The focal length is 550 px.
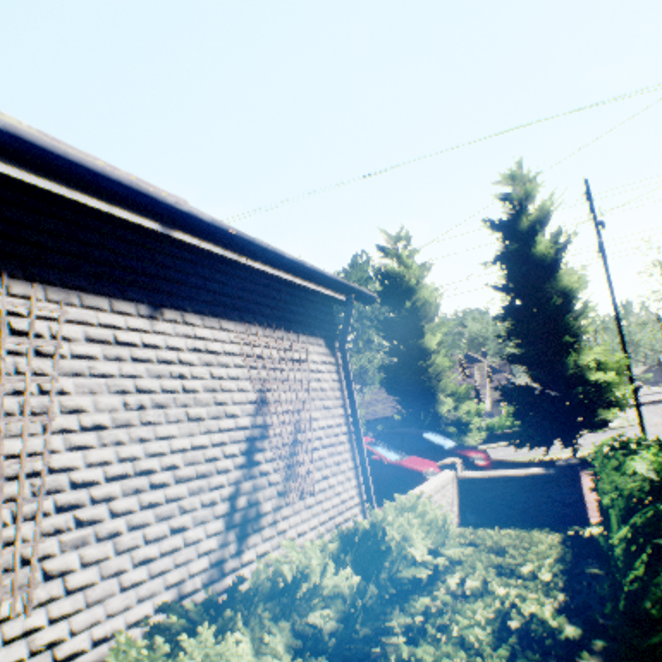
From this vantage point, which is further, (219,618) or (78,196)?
(78,196)

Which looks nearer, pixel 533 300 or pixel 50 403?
pixel 50 403

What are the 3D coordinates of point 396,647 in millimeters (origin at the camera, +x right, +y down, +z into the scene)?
(568, 2726, 4489)

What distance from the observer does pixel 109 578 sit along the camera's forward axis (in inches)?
134

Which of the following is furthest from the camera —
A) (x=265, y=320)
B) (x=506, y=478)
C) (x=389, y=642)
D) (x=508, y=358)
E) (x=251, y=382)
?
(x=508, y=358)

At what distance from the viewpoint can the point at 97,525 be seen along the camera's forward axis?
3.43 metres

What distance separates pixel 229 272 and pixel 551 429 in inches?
724

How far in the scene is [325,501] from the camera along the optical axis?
621 centimetres

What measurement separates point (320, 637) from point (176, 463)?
1.65m

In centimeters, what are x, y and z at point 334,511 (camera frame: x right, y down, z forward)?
(5, 215, 634)

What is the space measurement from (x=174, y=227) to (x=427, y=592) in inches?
173

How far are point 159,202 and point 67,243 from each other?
2.25 feet

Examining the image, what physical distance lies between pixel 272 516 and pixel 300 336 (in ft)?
7.41

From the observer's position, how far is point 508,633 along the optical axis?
16.3ft

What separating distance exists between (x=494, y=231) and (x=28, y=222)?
21.9m

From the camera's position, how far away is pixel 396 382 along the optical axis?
2396cm

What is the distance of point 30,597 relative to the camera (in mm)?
2913

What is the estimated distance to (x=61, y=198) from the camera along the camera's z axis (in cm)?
374

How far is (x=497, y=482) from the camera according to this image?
11.5 metres

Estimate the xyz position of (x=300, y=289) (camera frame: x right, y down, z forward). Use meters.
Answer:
(-0.36, -0.48, 6.86)

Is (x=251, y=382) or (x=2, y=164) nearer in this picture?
(x=2, y=164)

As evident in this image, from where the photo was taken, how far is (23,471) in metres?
3.08

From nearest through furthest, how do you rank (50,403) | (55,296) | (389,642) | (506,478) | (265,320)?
(50,403) < (55,296) < (389,642) < (265,320) < (506,478)
